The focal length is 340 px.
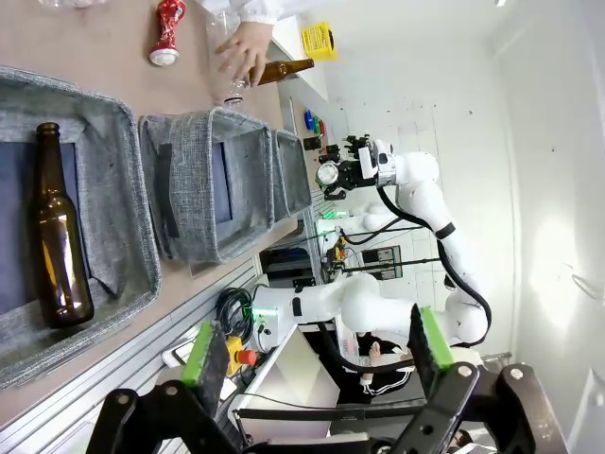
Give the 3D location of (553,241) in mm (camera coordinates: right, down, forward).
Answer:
(2127, 81, 2366)

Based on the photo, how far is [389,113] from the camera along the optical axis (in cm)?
325.3

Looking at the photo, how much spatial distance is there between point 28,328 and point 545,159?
315.0 cm

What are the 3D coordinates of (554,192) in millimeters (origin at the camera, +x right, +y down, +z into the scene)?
(2048, -322, 2252)

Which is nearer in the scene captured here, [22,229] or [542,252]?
[22,229]

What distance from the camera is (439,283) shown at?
3.25 m

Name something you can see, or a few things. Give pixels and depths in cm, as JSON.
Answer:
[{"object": "red can", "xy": [167, 28], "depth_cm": 45.2}]

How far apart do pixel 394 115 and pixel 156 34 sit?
10.227 feet

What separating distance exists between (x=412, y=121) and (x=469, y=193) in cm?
92.2

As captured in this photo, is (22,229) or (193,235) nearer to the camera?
(22,229)

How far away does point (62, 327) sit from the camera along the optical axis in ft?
0.81

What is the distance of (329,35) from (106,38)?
7.464 ft

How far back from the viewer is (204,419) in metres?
0.08

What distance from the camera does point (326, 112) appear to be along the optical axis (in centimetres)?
336.8

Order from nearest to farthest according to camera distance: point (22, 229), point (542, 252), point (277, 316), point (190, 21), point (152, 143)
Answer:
point (22, 229) < point (152, 143) < point (190, 21) < point (277, 316) < point (542, 252)

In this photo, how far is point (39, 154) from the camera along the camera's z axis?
25.5cm

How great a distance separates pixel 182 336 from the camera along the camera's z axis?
2.314 feet

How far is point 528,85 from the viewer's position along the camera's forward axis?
2262 mm
